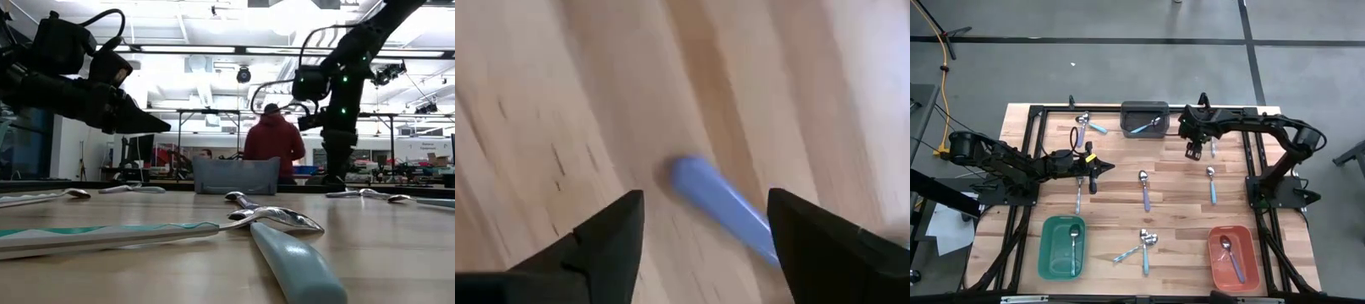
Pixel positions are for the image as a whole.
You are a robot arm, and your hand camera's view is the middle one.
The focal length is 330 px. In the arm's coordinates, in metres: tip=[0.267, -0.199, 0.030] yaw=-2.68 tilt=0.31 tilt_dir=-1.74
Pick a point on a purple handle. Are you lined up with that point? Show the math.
Purple handle: pixel (721, 210)
Where the gripper would land: (682, 177)
Error right in the image ~ 0.019 m
Error up in the image ~ -0.017 m
Image right, in the arm's axes = (cos(yaw), sin(yaw)) = (cos(-2.68), sin(-2.68)) = (-0.895, -0.445)
Image up, in the arm's axes = (-sin(yaw), cos(yaw)) = (0.445, -0.895)
Move = error right * image right + error up * image up = 0.019 * (-0.895, -0.445) + (-0.017) * (0.445, -0.895) = (-0.025, 0.007) m
New position = tip + move = (0.267, -0.199) + (-0.025, 0.007) = (0.242, -0.192) m
Length of the move = sqrt((-0.025)**2 + 0.007**2) = 0.026 m
Lined up (within 0.02 m)? 0.026 >= 0.02, so no
